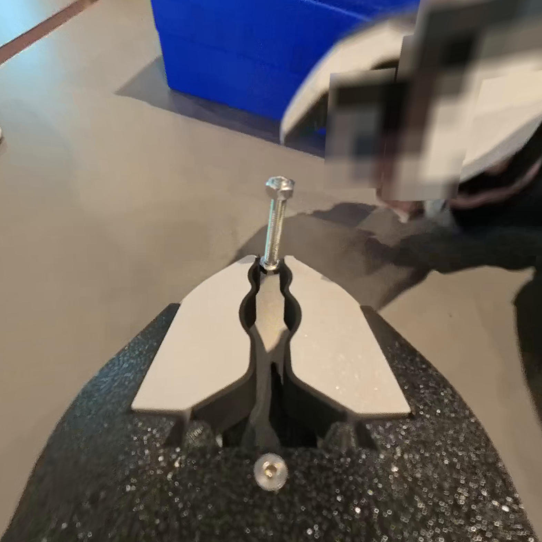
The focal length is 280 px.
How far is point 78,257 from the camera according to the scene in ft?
0.57

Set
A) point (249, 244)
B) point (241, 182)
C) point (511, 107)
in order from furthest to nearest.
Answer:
point (241, 182) → point (249, 244) → point (511, 107)

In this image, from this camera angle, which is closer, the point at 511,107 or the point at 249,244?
the point at 511,107

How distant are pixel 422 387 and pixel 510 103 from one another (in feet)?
0.31

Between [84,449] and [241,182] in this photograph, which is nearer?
[84,449]

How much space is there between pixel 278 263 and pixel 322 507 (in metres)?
0.09

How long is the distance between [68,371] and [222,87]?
294mm

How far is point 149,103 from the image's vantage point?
28.9cm

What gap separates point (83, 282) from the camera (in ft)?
0.55

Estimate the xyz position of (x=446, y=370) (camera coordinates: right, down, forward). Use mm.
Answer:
(113, 65, 180)

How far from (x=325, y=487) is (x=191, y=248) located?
0.17 meters

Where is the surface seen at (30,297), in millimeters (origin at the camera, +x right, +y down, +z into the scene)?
(-136, 15, 155)

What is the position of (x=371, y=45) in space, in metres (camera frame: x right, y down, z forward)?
(0.044, -0.100, 0.127)

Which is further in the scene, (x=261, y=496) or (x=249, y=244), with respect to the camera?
(x=249, y=244)

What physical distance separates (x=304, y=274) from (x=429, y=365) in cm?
5.3

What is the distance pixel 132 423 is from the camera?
0.196 ft

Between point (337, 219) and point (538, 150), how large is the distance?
0.13 m

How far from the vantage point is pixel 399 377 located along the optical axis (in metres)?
0.07

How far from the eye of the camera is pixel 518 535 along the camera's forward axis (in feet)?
0.15

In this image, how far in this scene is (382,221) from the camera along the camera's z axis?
0.25 meters

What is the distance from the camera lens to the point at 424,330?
19.5 centimetres

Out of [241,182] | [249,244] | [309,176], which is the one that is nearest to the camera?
[249,244]

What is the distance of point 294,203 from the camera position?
24.5 centimetres
